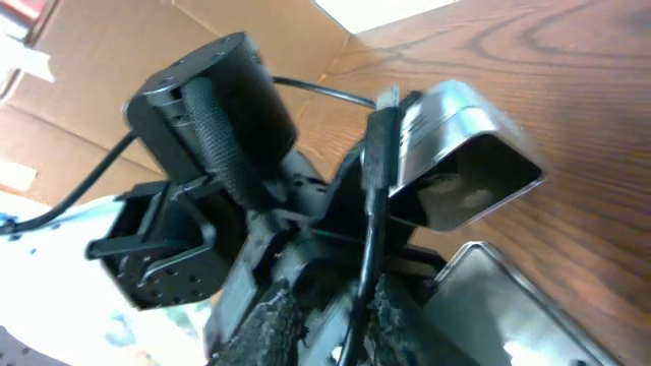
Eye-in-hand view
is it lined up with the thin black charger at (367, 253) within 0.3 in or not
No.
